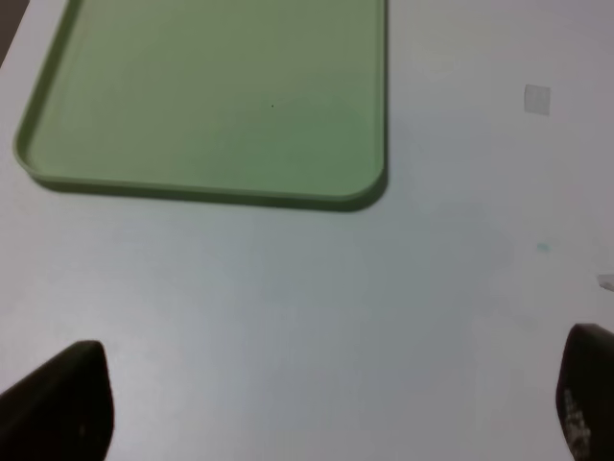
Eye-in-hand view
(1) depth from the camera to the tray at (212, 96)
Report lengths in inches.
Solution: 18.0 inches.
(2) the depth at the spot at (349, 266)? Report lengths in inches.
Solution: 15.4 inches.
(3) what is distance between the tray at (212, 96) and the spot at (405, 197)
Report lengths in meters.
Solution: 0.170 meters.
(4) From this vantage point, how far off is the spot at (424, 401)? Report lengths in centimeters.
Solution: 35.0 centimeters.
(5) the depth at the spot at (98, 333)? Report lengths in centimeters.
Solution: 36.5 centimeters.
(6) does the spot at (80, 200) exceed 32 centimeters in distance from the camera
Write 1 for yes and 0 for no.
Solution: 1
